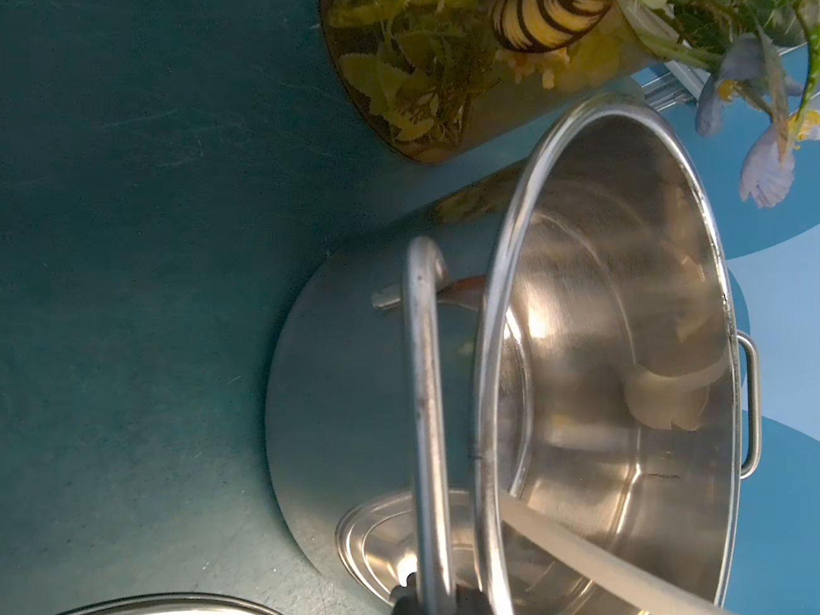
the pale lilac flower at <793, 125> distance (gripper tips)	9.2 inches
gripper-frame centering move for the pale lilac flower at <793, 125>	6.2 inches right; 3.3 inches up
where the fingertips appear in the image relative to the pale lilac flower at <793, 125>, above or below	below
